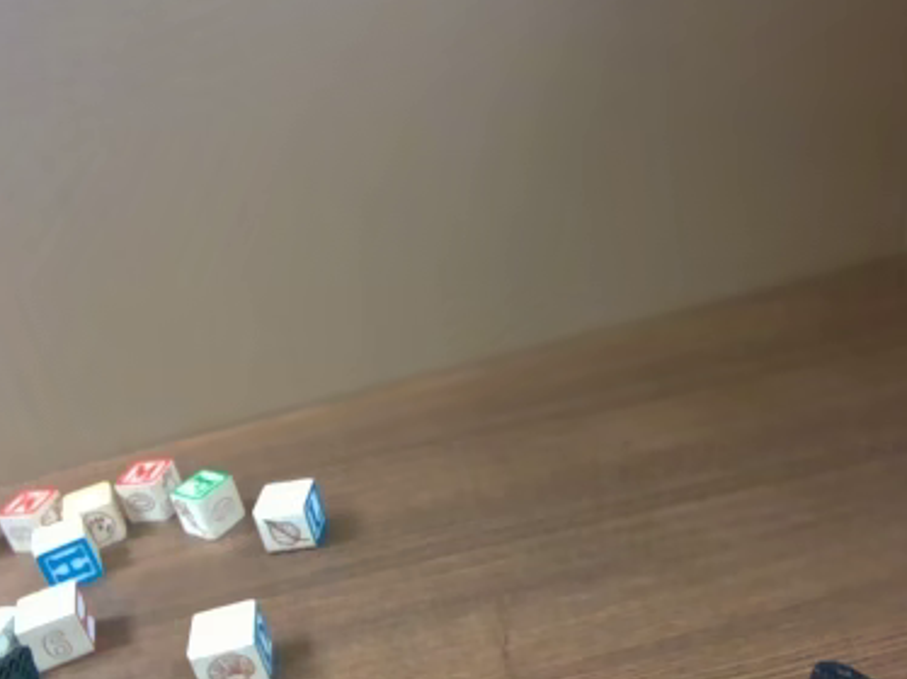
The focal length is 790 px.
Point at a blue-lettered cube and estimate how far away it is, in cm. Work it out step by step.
Location: (289, 508)
Endpoints: (256, 520), (324, 511)
Apparent size = √((324 - 256)² + (520 - 511)²) = 69 px
True size ≈ 3.8 cm
Depth = focal length × true size / apparent size = 790 × 3.8 / 69 = 43.5 cm
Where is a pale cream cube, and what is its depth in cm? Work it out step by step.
Location: (56, 631)
Endpoints: (41, 592), (67, 660)
Apparent size = √((67 - 41)² + (660 - 592)²) = 73 px
True size ≈ 3.8 cm
Depth = focal length × true size / apparent size = 790 × 3.8 / 73 = 41.1 cm
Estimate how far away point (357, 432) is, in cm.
57.0
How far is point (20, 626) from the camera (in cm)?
39.4
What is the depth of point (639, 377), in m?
0.556
